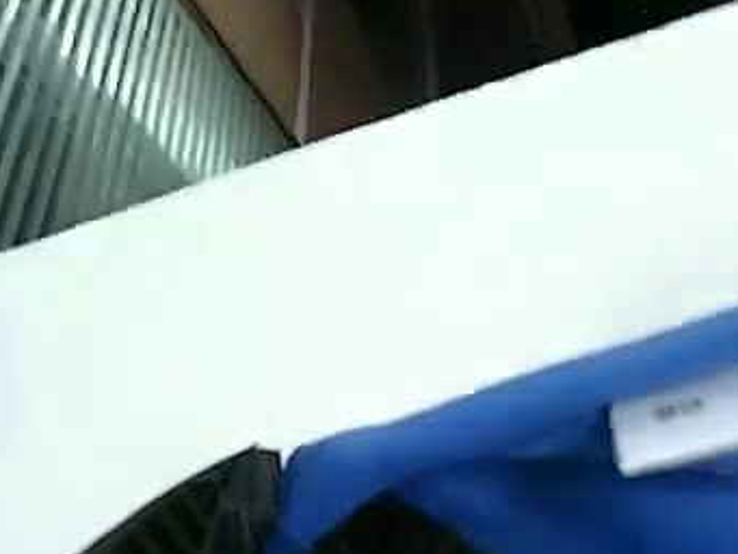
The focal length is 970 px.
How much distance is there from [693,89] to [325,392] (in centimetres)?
21.5

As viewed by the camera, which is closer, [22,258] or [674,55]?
[674,55]

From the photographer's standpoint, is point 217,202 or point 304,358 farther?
point 217,202

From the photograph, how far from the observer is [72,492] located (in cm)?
46.6

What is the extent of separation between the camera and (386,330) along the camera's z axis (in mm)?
441

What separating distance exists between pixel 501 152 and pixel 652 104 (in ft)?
0.237

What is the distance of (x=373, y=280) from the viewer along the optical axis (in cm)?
46.7

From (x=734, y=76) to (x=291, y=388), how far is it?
242 millimetres

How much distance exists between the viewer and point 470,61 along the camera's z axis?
1.982m

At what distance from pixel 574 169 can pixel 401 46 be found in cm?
173.8

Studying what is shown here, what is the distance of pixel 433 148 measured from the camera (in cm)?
50.6

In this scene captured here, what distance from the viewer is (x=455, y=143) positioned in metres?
0.502

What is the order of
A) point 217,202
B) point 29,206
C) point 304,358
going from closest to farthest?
point 304,358 < point 217,202 < point 29,206

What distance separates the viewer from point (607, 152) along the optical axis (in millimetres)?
453

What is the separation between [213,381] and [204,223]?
11.5 cm

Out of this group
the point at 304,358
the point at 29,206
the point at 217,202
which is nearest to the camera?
the point at 304,358

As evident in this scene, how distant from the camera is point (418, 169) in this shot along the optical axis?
1.645ft

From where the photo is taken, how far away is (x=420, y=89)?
2.008 metres

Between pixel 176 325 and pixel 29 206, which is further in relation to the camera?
pixel 29 206

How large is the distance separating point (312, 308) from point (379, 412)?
7.8 centimetres

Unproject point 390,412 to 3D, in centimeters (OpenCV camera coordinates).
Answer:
(0.9, 5.8, 41.3)

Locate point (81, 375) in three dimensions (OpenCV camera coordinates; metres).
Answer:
(-0.154, 0.053, 0.516)

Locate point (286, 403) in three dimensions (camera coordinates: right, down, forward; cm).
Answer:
(-3.7, 5.7, 43.8)
